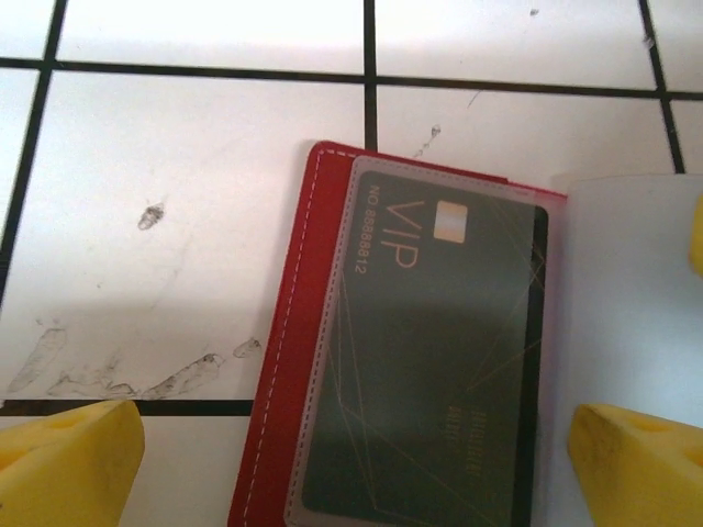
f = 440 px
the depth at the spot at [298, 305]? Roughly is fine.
Roughly 4 in from the viewpoint.

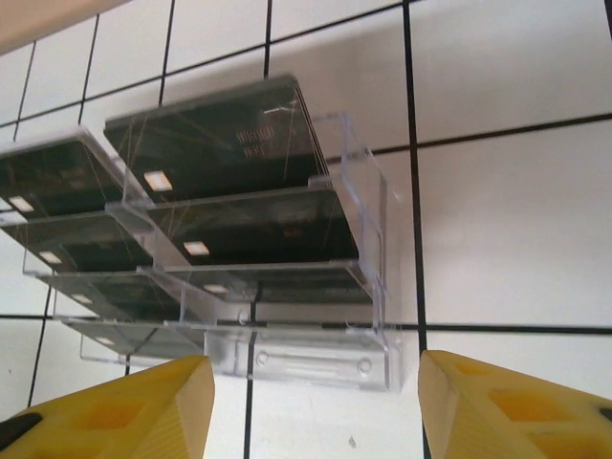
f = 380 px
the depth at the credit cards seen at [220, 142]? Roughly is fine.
Roughly 5 in from the viewpoint.

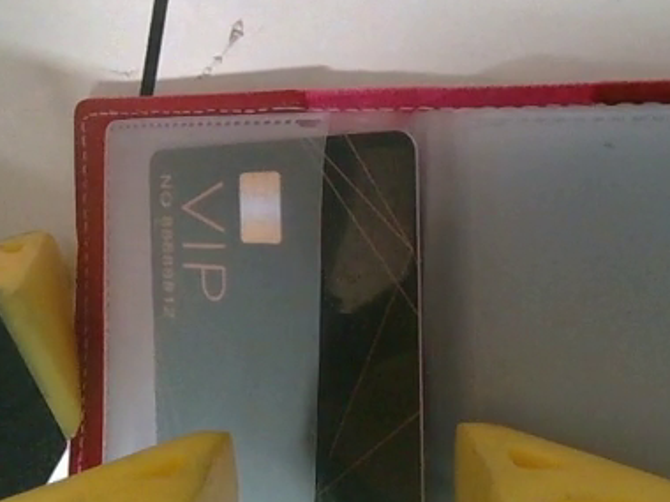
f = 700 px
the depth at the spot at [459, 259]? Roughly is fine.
Roughly 4 in from the viewpoint.

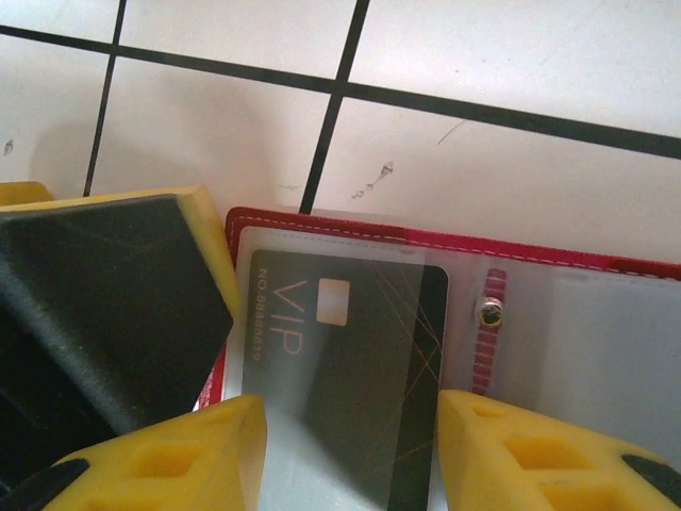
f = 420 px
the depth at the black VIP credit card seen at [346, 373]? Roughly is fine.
Roughly 4 in from the viewpoint.

